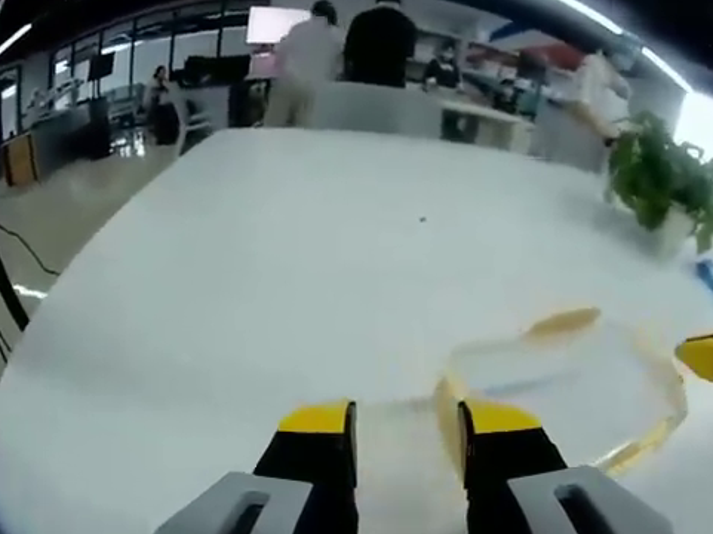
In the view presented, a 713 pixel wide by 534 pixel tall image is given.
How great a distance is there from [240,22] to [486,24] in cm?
407.8

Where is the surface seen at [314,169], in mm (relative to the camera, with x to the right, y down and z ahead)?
(-84, -187, 589)

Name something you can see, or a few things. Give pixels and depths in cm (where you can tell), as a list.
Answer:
- white table (266, 269): 32.7 cm
- clear plastic container (564, 376)

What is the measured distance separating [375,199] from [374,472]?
15.85 inches

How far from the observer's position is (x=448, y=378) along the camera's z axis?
8.75 inches

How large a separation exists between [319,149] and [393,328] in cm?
58.6

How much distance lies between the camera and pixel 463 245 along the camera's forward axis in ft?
1.301

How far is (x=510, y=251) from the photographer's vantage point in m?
0.395

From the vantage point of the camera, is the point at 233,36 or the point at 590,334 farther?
the point at 233,36

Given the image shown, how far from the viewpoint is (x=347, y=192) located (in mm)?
508

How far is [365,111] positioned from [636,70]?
601.0 cm

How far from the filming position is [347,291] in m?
0.307

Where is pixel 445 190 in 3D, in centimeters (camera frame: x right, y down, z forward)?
(16.5, -14.4, 56.0)

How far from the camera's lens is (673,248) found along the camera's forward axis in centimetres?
40.0

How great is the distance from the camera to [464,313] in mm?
290

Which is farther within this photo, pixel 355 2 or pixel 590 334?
pixel 355 2

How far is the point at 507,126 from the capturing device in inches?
104.76

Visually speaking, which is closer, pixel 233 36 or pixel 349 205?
pixel 349 205
